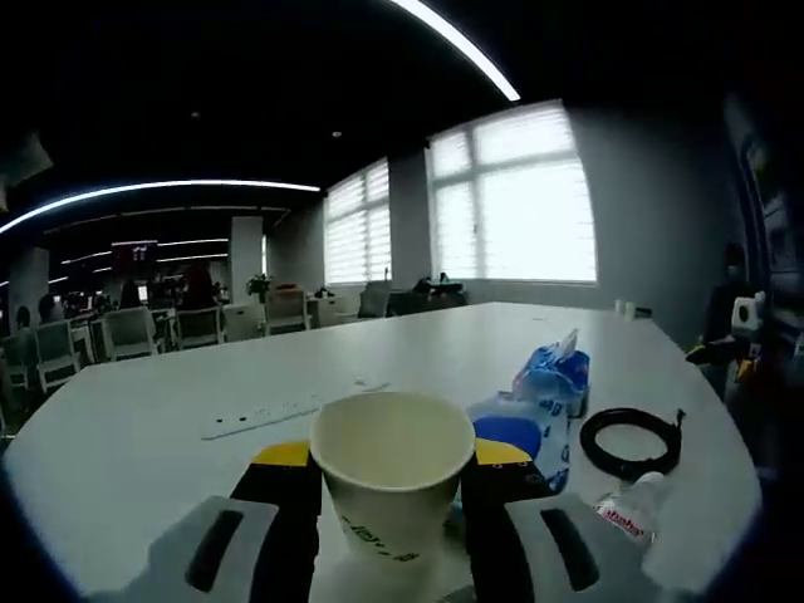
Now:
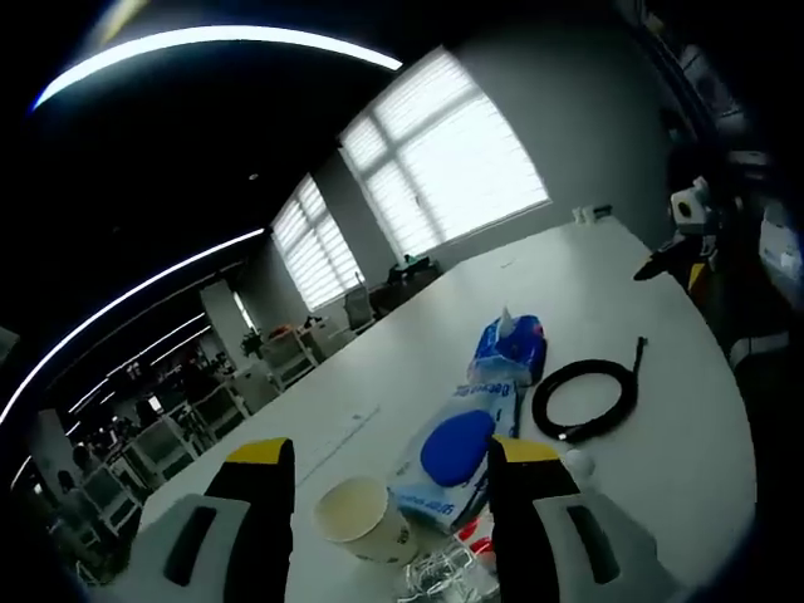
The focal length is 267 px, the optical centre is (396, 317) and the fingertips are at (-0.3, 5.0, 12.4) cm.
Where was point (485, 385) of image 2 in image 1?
[535, 397]
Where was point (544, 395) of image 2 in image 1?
[592, 429]
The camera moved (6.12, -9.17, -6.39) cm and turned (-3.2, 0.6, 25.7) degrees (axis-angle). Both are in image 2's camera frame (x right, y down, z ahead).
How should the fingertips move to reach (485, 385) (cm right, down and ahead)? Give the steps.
In image 1: (535, 397)
Lens distortion: noticeable, but triangulation still works here
Corrected for the turn = (535, 397) rotated by (3.2, -0.6, -25.7) degrees = (548, 315)
Parallax in y = 315 − 385 = -70 px
Pixels from centre = 315 − 317 = -2 px
Depth = (focal length × move down − pixels from centre × move ahead) / parallax = (267 × (-9.17) − (-2) × (-6.39)) / (-70) = (-2448.39 − 12.78) / (-70) = -2461.17 / (-70) = 35.2 cm
Right of the camera ≈ 12.4 cm
Down from the camera ≈ 9.4 cm
Offset = (right, down, depth) − fingertips = (12.4, 9.4, 35.2) − (-0.3, 5.0, 12.4) = (12.7, 4.4, 22.8) cm
Is that point where the fingertips would close? no
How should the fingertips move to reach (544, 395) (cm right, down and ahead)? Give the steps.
In image 1: (592, 429)
Lens distortion: too large to triangulate
Estimated depth ≈ 28.6 cm
Right of the camera ≈ 18.4 cm
Down from the camera ≈ 9.6 cm
Offset = (right, down, depth) − fingertips = (18.4, 9.6, 28.6) − (-0.3, 5.0, 12.4) = (18.7, 4.6, 16.2) cm
Is that point where the fingertips would close? no
